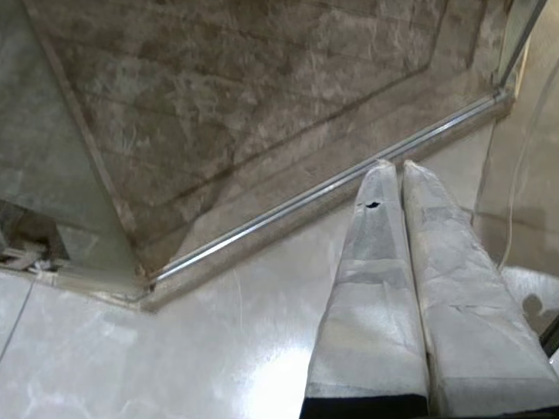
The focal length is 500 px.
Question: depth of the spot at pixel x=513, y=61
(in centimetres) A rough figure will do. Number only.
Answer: 57

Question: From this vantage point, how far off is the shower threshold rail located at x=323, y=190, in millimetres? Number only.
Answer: 648

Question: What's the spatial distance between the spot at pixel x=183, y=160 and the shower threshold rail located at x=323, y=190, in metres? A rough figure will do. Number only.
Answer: 0.20

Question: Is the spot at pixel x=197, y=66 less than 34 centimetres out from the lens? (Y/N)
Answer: N

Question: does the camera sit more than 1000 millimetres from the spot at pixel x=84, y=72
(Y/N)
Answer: N

